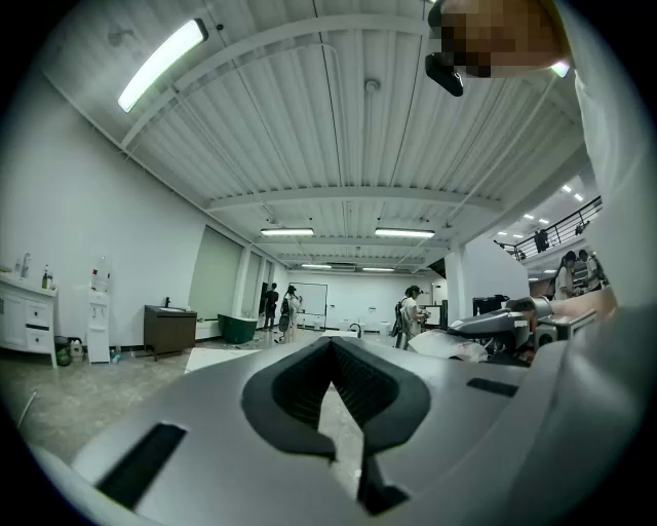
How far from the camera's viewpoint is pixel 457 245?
333.6cm

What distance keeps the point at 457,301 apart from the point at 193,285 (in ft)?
21.706

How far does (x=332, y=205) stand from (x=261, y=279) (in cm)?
380.9

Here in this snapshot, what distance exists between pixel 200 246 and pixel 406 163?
4.325m

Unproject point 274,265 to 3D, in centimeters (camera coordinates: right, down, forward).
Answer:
(-200.5, 12.4, 558.2)

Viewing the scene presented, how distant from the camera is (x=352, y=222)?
3.389 m

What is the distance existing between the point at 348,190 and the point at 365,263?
10.422 ft

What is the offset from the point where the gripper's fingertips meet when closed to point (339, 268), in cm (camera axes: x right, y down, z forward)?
(36.2, 16.8, 521.0)

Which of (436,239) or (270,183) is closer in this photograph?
(270,183)

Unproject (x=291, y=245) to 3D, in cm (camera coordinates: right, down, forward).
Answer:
(-117.0, -53.8, 473.8)

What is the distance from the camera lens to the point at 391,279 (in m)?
5.142

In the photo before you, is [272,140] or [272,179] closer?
[272,140]

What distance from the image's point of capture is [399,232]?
2926 mm

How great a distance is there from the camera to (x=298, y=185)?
2.347 meters

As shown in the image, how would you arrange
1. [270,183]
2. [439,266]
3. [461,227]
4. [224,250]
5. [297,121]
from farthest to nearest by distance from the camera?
[439,266]
[224,250]
[461,227]
[270,183]
[297,121]

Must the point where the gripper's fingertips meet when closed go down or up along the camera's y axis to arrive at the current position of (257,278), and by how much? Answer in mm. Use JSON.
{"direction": "down", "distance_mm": 556}

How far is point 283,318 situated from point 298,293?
1008 millimetres

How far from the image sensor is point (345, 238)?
421.8cm

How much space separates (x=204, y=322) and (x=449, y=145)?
535.7 centimetres

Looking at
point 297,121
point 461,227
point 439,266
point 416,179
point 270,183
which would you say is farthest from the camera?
point 439,266

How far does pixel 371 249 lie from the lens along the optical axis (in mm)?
4706

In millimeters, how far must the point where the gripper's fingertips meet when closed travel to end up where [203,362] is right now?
1212

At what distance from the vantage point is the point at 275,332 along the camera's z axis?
511.5 centimetres

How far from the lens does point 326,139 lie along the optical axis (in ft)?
5.009

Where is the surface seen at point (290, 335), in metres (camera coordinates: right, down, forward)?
(-1.040, 1.978, 3.893)

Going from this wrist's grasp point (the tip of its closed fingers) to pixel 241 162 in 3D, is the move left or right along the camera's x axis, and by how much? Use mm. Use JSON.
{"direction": "left", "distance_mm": 1265}

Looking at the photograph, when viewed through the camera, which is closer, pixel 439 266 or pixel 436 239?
pixel 436 239
